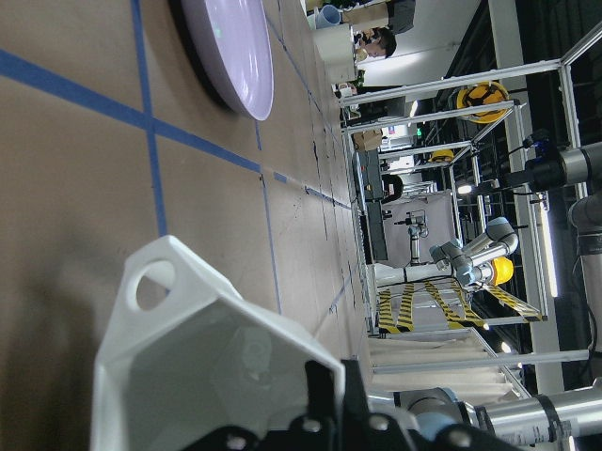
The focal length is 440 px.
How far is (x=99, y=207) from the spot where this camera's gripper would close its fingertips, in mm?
128

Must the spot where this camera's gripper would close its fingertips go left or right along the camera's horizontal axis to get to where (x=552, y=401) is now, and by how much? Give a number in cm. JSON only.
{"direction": "right", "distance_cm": 48.3}

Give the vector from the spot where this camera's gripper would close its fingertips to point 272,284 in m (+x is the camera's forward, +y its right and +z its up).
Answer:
(0.301, -0.047, -0.005)

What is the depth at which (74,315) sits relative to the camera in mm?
171

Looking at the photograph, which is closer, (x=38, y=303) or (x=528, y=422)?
(x=38, y=303)

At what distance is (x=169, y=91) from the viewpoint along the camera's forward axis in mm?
280

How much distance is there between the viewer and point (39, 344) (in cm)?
15.2

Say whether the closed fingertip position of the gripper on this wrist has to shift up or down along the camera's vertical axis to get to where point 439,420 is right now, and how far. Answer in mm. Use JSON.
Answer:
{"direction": "down", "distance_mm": 332}

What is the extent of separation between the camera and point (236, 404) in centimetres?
14.8

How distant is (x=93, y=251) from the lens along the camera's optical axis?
0.188 meters

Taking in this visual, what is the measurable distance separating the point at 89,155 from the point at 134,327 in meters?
0.090

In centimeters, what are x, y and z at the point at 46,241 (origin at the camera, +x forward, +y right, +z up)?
(16.2, -9.6, -0.6)

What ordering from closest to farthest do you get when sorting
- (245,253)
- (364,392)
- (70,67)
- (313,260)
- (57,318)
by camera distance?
1. (364,392)
2. (57,318)
3. (70,67)
4. (245,253)
5. (313,260)

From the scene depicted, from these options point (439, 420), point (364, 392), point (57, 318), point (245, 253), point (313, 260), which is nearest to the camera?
point (364, 392)

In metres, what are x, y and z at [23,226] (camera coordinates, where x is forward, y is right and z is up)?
(0.152, -0.099, -0.001)

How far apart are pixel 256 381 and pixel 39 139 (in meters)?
0.122

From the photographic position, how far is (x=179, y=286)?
150 millimetres

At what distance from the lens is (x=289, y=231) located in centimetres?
57.9

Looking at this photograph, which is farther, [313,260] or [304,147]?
[304,147]

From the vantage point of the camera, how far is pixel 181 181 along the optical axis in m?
0.280

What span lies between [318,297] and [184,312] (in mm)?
608

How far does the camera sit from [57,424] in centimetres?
15.6

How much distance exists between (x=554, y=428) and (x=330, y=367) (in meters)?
0.909

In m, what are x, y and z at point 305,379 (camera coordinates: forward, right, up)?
(0.154, 0.000, -0.055)

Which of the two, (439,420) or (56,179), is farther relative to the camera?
(439,420)

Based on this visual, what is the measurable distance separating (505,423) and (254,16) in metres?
0.852
